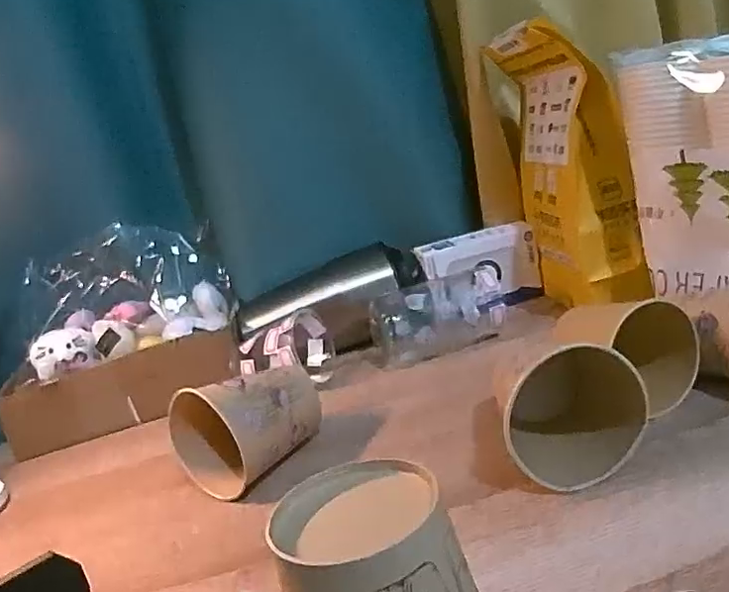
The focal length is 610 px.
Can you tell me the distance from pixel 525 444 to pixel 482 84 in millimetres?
373

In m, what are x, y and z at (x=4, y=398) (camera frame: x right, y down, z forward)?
(-0.349, 0.075, 0.510)

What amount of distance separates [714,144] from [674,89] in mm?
52

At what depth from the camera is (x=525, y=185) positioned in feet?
1.910

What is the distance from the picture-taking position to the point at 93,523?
1.236 feet

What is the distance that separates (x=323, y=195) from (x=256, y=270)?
0.098 metres

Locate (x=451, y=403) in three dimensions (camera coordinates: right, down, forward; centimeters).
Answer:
(6.0, 7.4, 41.8)

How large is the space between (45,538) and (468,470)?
30.3 cm

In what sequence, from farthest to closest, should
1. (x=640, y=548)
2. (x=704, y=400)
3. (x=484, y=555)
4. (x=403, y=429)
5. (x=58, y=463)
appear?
(x=58, y=463)
(x=403, y=429)
(x=704, y=400)
(x=484, y=555)
(x=640, y=548)

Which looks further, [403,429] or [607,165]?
[607,165]

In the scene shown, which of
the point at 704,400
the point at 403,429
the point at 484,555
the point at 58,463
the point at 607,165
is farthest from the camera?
the point at 58,463

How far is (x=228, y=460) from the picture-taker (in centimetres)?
39.2

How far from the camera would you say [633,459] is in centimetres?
28.9

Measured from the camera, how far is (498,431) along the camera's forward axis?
1.182 feet

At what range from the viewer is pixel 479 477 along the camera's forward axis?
0.315m

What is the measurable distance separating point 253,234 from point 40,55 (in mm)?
311

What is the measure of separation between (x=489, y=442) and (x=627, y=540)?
0.126 m

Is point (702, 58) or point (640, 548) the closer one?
point (640, 548)

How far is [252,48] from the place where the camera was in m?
0.542

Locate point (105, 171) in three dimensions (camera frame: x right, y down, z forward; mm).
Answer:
(-268, -138, 587)

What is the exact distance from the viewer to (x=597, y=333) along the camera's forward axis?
12.70 inches

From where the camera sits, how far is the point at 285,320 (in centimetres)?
50.6

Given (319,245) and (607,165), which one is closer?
(607,165)
